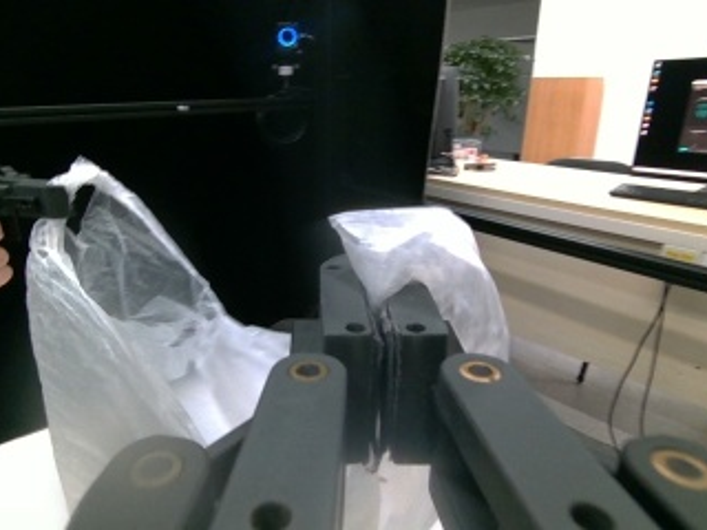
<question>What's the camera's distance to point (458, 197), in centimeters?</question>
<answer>169.1 centimeters</answer>
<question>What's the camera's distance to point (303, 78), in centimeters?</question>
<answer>151.4 centimeters</answer>
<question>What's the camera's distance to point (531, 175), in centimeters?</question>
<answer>188.6 centimeters</answer>
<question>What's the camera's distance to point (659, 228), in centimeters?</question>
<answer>127.3 centimeters</answer>
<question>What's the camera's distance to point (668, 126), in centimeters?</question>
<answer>159.2 centimeters</answer>
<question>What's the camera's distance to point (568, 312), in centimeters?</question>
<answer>156.2 centimeters</answer>
